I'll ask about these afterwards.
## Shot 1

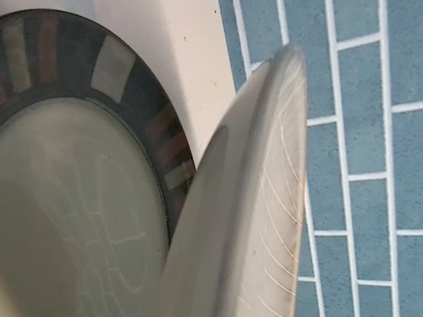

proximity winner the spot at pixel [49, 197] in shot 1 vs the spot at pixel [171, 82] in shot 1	The spot at pixel [49, 197] in shot 1
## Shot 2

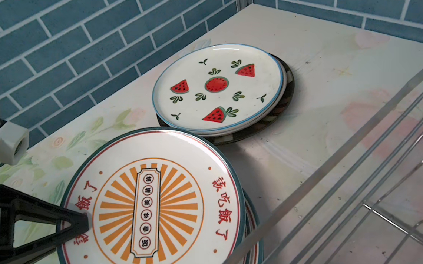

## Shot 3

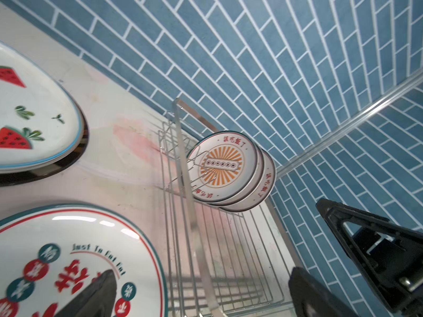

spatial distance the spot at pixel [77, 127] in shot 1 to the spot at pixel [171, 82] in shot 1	12.8 cm
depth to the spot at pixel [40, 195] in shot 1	18.9 cm
